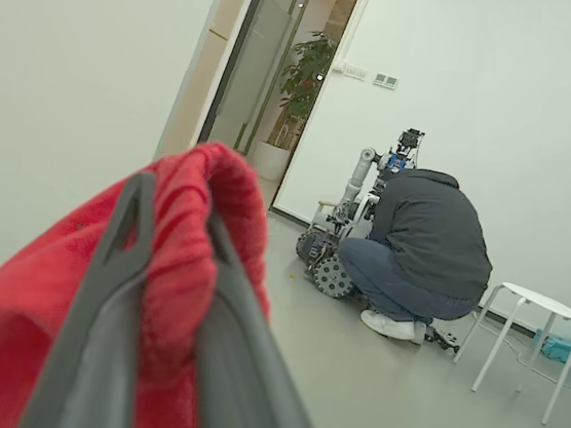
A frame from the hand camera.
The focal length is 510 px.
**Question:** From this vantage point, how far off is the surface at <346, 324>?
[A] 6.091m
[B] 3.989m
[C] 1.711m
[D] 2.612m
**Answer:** D

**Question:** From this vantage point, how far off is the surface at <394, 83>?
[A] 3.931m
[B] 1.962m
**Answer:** A

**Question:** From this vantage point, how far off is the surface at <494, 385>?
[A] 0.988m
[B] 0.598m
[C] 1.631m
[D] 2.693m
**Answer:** D

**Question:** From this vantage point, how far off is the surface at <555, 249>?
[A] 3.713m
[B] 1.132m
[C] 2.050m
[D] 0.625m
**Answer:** A

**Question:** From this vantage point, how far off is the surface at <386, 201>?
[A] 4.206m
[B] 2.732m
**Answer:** B

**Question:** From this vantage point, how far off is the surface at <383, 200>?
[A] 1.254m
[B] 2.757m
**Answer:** B

